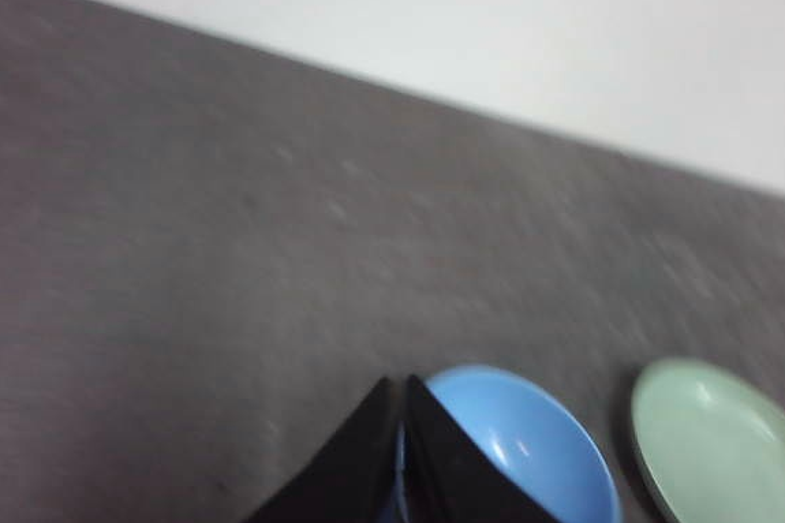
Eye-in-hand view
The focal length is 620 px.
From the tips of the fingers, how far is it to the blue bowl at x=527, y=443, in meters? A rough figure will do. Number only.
0.31
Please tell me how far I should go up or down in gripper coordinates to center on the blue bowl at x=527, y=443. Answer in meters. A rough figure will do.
0.19 down
